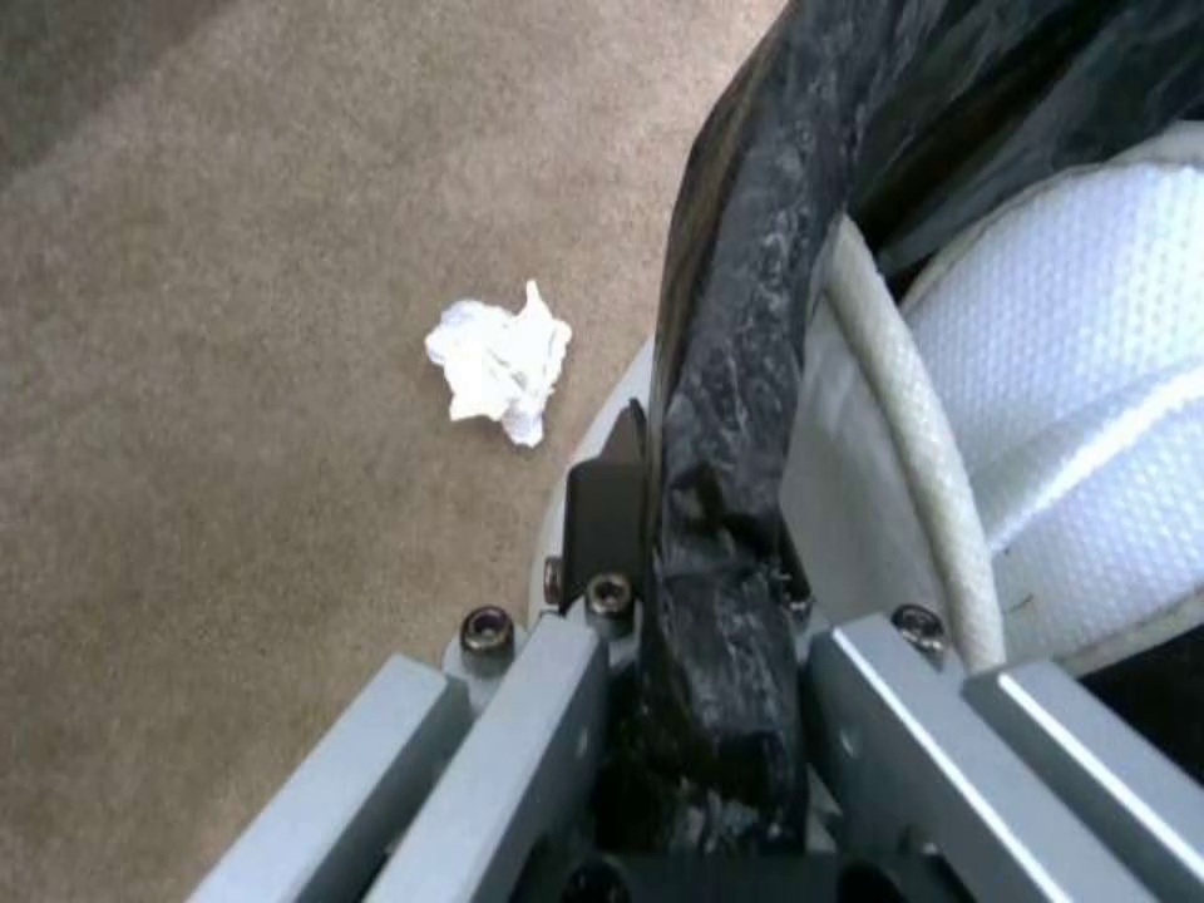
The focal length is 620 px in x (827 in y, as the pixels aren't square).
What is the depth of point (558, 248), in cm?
49.4
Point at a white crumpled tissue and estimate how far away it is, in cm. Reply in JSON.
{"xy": [499, 361], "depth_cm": 42.7}
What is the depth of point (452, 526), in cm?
41.2
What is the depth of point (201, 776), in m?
0.34
